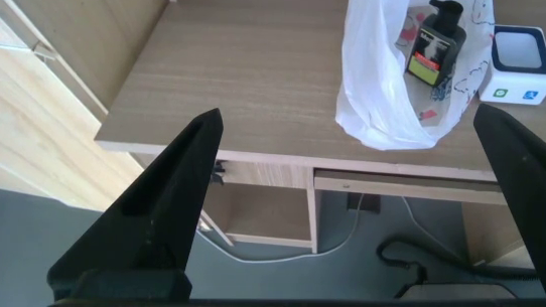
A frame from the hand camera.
Q1. Is more or less of the bottle at <440, 39> found on the photo's right half than on its left half?
A1. More.

Q2. To put the bag at <398, 114> at the image centre by sliding the object itself, should it move right or left?
A2. Left.

